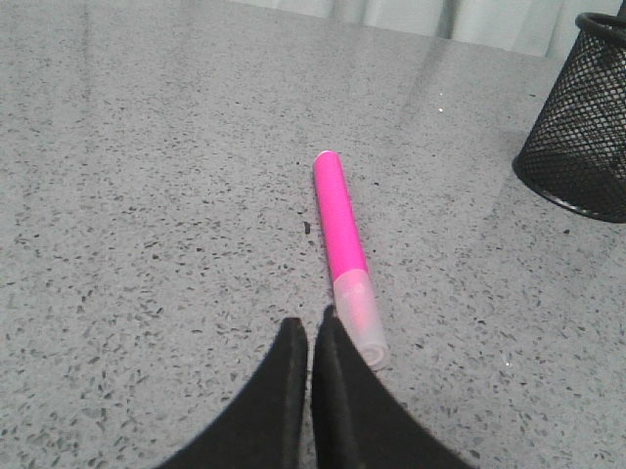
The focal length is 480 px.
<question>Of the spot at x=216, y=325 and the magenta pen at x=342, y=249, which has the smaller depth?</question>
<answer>The spot at x=216, y=325</answer>
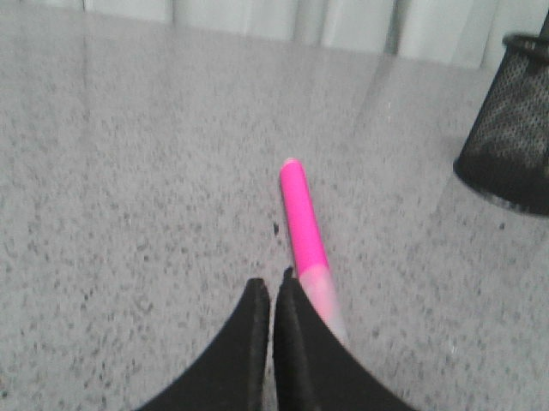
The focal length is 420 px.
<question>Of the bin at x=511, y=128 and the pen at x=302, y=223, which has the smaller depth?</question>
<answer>The pen</answer>
